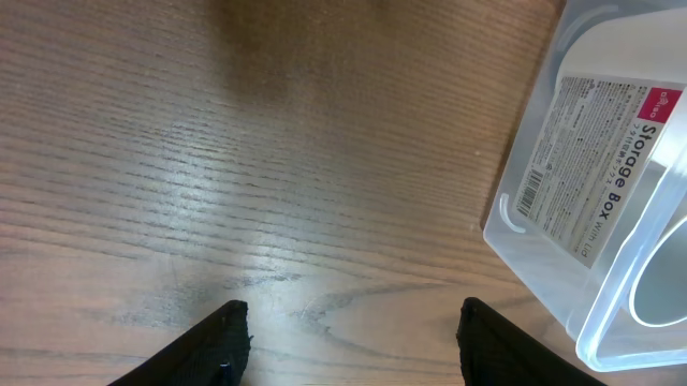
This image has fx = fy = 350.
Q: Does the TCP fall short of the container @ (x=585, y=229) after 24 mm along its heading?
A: Yes
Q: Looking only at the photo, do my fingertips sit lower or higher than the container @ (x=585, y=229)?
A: Lower
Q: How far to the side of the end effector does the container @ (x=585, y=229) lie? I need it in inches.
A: 3.8 in right
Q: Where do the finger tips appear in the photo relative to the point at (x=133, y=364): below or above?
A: Above
